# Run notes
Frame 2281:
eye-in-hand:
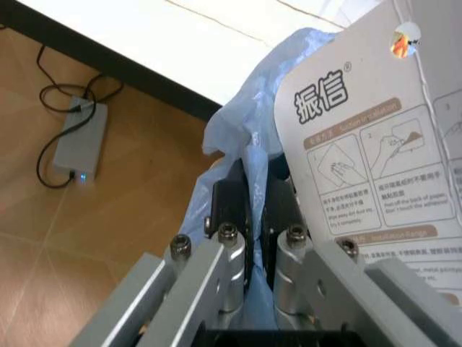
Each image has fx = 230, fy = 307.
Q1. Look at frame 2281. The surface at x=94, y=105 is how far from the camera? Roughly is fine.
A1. 0.95 m

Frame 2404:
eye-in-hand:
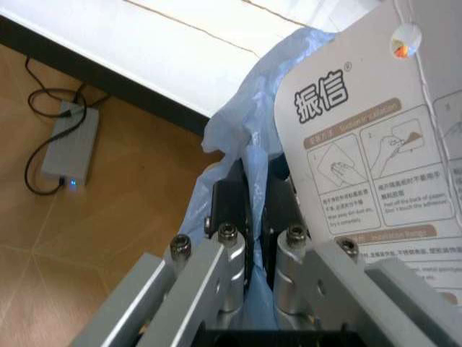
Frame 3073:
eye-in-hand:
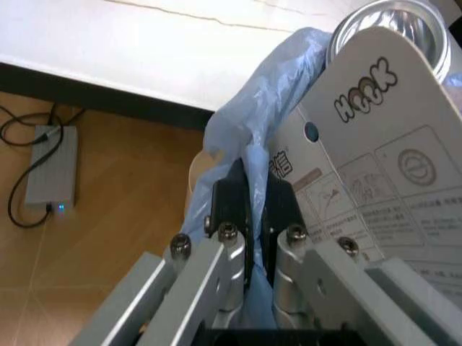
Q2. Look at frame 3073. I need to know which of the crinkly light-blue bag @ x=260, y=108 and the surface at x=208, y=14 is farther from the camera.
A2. the surface at x=208, y=14

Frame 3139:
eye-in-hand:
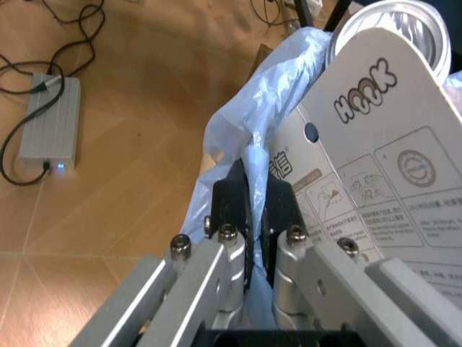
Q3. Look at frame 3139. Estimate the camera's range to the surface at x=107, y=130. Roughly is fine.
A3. 0.85 m

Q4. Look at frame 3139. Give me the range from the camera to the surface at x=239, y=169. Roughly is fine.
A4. 0.11 m

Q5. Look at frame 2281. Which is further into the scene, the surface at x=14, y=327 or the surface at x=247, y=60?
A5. the surface at x=14, y=327

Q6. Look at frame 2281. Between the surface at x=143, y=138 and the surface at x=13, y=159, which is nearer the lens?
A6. the surface at x=13, y=159

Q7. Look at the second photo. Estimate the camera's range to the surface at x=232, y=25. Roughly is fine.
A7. 0.29 m

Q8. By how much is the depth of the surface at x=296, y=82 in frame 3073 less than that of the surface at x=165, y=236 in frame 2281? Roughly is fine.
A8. 0.81 m

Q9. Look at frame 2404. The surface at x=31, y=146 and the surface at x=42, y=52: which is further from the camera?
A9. the surface at x=31, y=146

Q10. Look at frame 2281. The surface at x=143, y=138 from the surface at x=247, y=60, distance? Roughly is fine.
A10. 0.89 m

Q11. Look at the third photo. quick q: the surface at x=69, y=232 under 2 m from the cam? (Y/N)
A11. Y

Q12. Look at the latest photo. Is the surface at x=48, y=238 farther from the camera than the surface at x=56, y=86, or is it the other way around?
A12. the surface at x=56, y=86

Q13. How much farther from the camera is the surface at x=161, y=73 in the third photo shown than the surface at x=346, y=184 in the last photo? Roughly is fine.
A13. 0.11 m

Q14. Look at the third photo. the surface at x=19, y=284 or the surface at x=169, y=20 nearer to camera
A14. the surface at x=169, y=20

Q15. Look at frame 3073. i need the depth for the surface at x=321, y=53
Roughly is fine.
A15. 0.14 m

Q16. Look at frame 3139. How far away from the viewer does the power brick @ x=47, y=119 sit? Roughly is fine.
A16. 0.74 m

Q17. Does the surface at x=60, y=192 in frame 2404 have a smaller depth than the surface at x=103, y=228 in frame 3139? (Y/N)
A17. N

